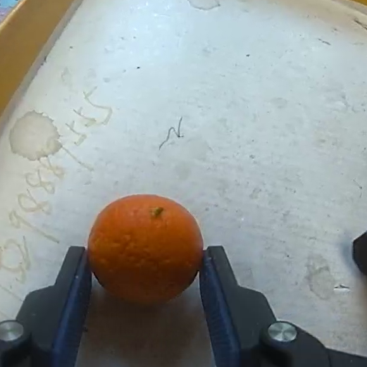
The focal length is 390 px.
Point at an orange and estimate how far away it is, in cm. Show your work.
Position in the image: (147, 248)
Edge pixels: (89, 234), (202, 264)
Size in the image = √((202 − 89)² + (264 − 234)²) = 117 px
True size ≈ 3.4 cm
Depth = focal length × true size ÷ size in the image = 390 × 3.4 ÷ 117 = 11.3 cm
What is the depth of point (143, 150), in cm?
16.1
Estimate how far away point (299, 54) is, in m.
0.215
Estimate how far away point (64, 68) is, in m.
0.184
